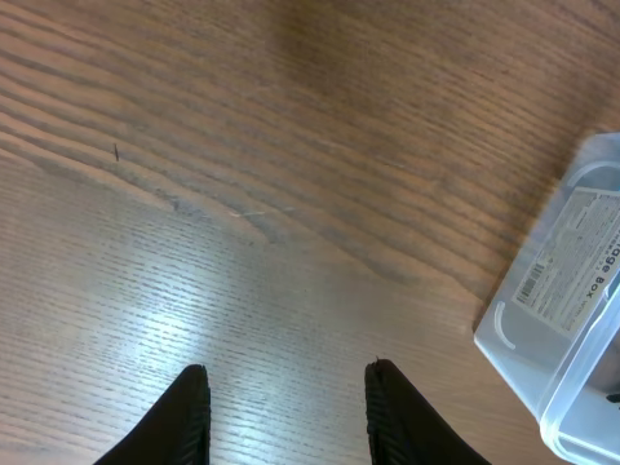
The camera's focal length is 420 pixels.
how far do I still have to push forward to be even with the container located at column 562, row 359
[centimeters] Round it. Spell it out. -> nine centimetres
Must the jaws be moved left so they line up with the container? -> no
